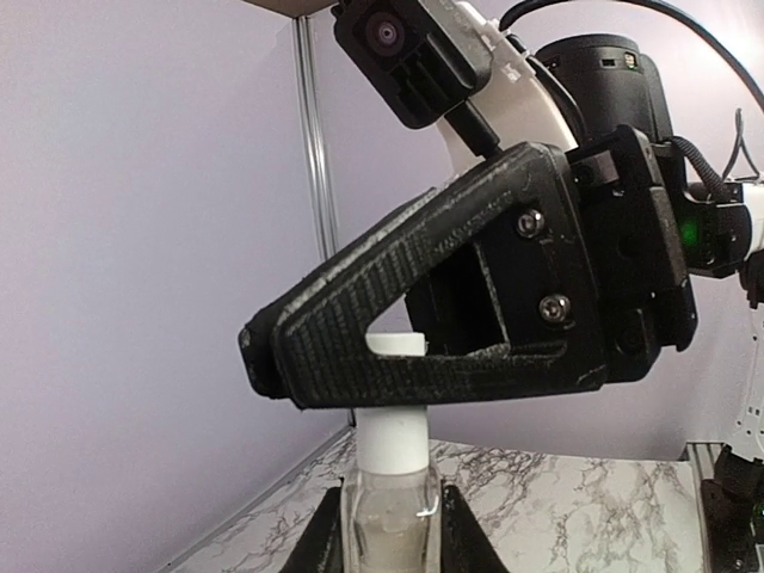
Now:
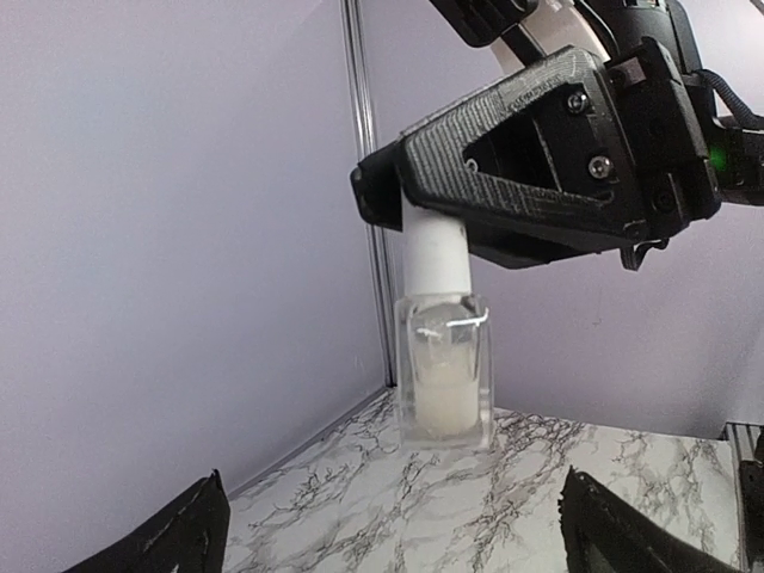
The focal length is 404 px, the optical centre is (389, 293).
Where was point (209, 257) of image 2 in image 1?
[168, 310]
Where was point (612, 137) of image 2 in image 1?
moved
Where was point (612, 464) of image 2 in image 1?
[574, 493]
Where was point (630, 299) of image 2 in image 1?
hidden
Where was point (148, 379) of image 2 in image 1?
[115, 433]
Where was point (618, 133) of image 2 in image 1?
moved
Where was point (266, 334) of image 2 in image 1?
[228, 383]
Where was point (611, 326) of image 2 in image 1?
hidden
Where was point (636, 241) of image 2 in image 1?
moved
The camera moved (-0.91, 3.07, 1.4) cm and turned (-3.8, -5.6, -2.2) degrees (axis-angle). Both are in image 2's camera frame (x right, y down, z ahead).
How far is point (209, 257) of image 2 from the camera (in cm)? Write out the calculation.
Same point in image 1: (168, 310)
Lens distortion: too large to triangulate
Depth by eye ~ 56.3 cm
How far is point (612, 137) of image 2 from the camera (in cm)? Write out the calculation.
Same point in image 1: it moved, so can't triangulate
Depth by eye ~ 10.4 cm
